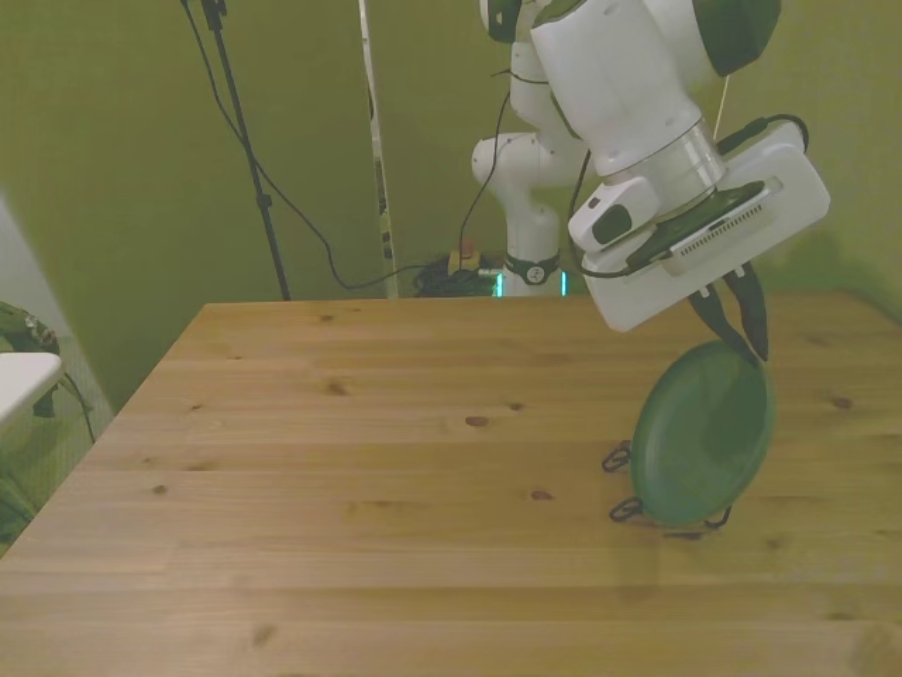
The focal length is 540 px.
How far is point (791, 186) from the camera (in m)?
0.42
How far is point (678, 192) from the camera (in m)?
0.41
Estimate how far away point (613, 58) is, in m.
0.38
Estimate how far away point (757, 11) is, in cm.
40.9
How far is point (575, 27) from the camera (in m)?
0.38
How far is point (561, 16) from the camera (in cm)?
37.9
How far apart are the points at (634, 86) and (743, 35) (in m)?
0.12
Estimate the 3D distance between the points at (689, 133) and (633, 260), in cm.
10.4
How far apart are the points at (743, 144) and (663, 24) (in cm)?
11.3
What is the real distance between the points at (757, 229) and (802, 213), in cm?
3.5
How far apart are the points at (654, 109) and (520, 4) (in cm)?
47.0
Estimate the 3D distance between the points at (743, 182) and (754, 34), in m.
0.11
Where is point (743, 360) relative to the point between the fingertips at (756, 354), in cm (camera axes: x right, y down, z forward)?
-1.7, 0.5, -0.9
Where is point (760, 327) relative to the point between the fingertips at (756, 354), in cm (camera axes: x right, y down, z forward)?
-0.8, -2.4, -2.1
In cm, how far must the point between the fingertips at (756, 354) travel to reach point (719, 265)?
10.4
